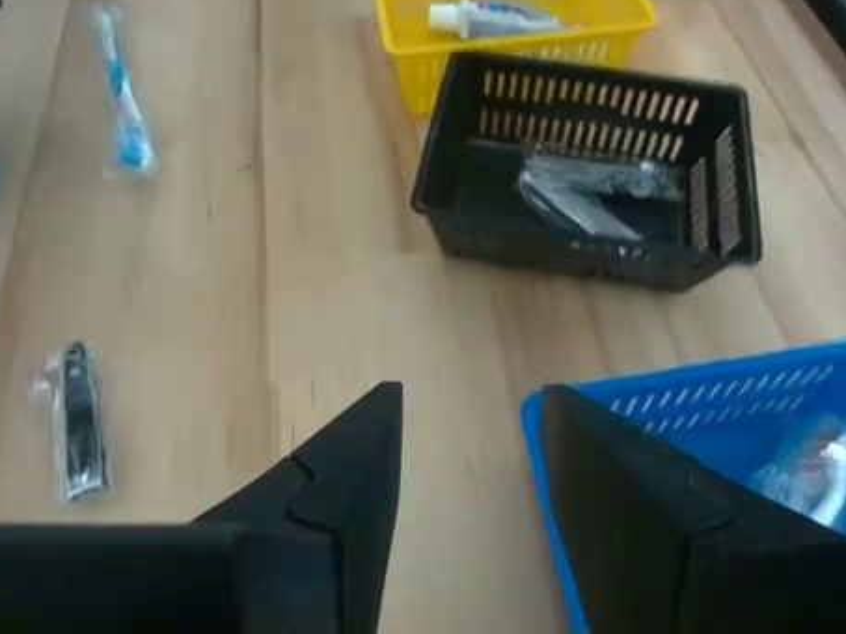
Q1. Should you shift left or right to be lined up with the black bin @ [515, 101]? Reply in plain English.
A1. I'm going with right.

Q2. Looking at the wrist camera feed, what's the up/down separation between the black bin and the gripper's pointing line (meters)? A rough figure will do. Reply in plain English.
A2. Looks like 0.04m up.

Q3. Teleop check — nudging the hand 0.11m forward, would it still be short of the black bin?
A3. yes

